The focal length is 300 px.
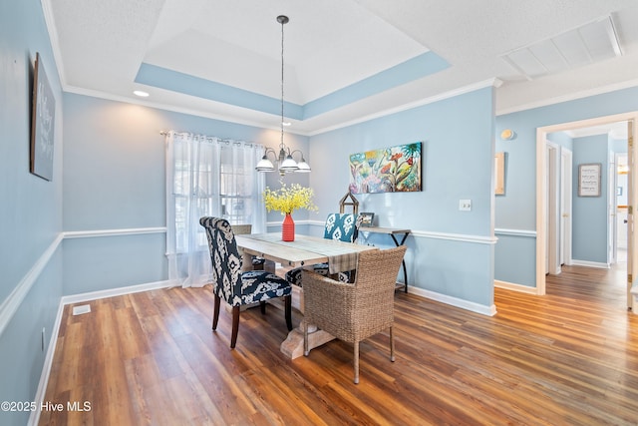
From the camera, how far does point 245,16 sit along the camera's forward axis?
3.11 metres

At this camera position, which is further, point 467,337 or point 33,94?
point 467,337

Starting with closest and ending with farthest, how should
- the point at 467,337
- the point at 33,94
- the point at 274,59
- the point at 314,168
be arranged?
1. the point at 33,94
2. the point at 467,337
3. the point at 274,59
4. the point at 314,168

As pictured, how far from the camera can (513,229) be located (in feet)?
13.1

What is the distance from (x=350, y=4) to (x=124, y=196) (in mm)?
3392

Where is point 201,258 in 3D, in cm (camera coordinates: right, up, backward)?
(-165, -65, -419)

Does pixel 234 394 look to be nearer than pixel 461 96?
Yes

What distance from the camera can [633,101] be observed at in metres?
3.12

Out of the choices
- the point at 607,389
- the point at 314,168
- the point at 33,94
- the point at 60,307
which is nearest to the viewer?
the point at 33,94

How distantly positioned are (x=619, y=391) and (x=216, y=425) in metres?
2.44

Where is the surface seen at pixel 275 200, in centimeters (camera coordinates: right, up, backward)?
(-43, 13, -297)

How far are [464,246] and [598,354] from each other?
1380mm

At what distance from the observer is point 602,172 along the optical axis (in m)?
5.24

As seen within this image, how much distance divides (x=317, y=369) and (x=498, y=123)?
4047 millimetres

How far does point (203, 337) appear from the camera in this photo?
102 inches

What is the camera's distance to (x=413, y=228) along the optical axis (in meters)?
3.87

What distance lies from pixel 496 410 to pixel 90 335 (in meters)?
3.14

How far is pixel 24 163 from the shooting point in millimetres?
1452

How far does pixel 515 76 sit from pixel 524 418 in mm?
2985

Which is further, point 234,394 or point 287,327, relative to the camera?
point 287,327

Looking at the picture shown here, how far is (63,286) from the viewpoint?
11.0 ft

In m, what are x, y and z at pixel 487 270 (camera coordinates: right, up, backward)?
(1.79, -0.61, -3.15)

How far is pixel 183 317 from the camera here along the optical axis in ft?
9.87
